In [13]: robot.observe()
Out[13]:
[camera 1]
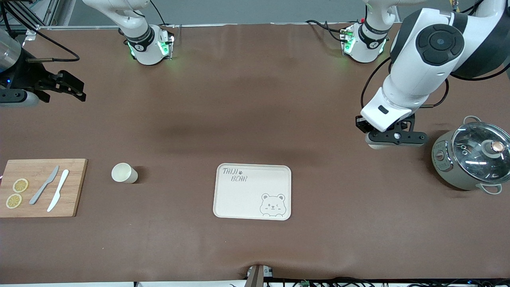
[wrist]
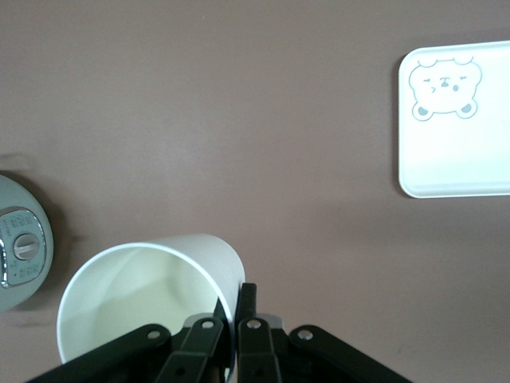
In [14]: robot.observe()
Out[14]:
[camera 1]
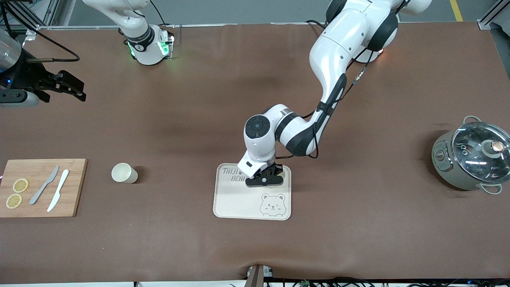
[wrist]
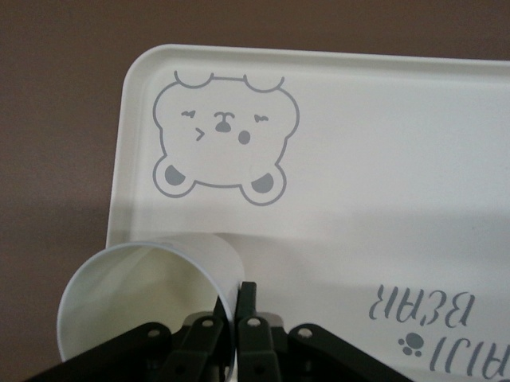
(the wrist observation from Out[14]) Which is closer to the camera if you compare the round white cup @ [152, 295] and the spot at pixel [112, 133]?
It's the round white cup @ [152, 295].
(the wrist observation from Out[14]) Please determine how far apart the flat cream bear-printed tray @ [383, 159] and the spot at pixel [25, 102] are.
I get 10.5 in.
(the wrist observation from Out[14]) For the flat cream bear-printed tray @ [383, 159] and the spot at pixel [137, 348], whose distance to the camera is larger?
That would be the flat cream bear-printed tray @ [383, 159].
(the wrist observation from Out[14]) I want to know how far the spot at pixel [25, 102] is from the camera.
The camera is 9.2 in from the spot at pixel [25, 102].
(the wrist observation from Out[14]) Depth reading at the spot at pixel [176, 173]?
8.6 in or so.
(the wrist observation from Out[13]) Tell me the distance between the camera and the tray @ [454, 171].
About 18.5 in from the camera.
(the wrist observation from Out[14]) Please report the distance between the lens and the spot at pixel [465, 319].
Estimated at 7.8 in.
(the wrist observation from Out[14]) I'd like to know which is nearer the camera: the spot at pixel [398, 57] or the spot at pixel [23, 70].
The spot at pixel [398, 57] is closest.
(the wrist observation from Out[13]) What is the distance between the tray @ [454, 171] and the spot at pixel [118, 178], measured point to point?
About 21.5 in, straight-line.
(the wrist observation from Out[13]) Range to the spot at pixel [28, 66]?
Around 20.8 in.
